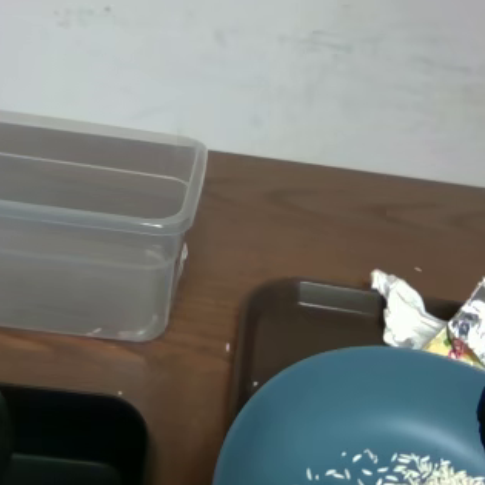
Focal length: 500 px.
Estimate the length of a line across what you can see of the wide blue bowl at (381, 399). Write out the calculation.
Physical size ≈ 6.7 cm
Edges: (339, 350), (359, 477)
Size in the image = √((359 - 339)² + (477 - 350)²) = 129 px
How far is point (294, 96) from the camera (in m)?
0.57
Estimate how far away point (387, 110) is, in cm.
58.2
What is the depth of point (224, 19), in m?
0.53
